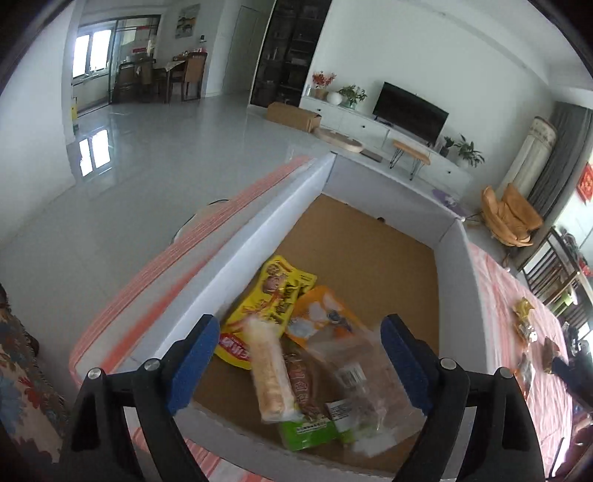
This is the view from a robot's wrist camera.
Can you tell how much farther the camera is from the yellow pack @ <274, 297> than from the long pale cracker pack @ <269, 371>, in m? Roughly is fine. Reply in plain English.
Just about 0.1 m.
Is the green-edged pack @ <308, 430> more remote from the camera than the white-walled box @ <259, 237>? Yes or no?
no
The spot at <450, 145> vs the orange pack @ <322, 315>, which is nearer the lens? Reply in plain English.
It looks like the orange pack @ <322, 315> is nearer.
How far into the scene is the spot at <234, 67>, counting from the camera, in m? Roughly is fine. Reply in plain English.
Close to 2.9 m.
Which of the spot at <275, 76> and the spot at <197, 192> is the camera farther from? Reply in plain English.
The spot at <275, 76>.
